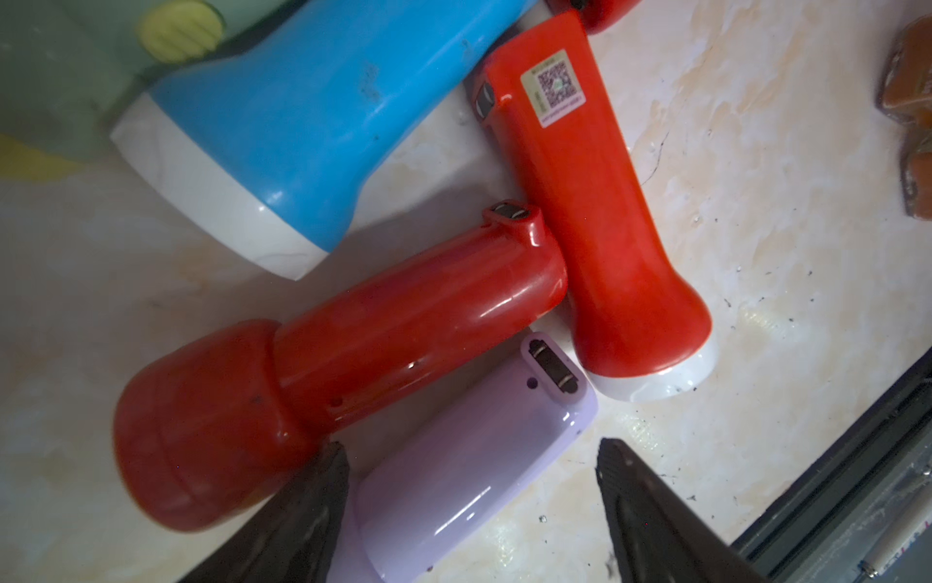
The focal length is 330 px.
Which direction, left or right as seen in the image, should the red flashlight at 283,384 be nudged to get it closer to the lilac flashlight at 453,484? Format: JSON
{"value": "right"}

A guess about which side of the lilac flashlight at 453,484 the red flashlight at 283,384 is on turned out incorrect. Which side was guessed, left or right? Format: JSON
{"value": "right"}

